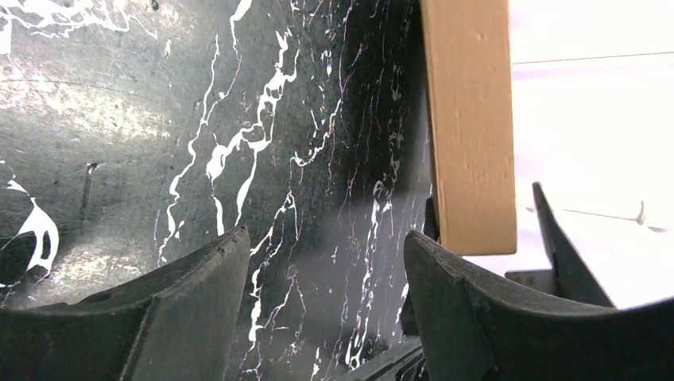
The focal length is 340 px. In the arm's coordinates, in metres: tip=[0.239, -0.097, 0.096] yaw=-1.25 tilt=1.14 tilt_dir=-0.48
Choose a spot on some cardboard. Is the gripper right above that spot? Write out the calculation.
Cardboard: at (466, 43)
Spot straight below the gripper: (202, 210)
Offset right in the picture ≈ 0.163 m
Offset up in the picture ≈ 0.108 m
Picture right, in the arm's axes = (cos(yaw), sin(yaw)) = (cos(-1.25), sin(-1.25)) = (0.315, -0.949)
Picture up, in the arm's axes = (-sin(yaw), cos(yaw)) = (0.949, 0.315)
Move = offset right × picture right + offset up × picture up = 0.163 × (0.315, -0.949) + 0.108 × (0.949, 0.315) = (0.154, -0.121) m
New position = tip + move = (0.239, -0.097) + (0.154, -0.121) = (0.393, -0.218) m
Length of the move = √(0.154² + (-0.121)²) = 0.196 m
Lined up (within 0.02 m)? 0.196 ≥ 0.02, so no
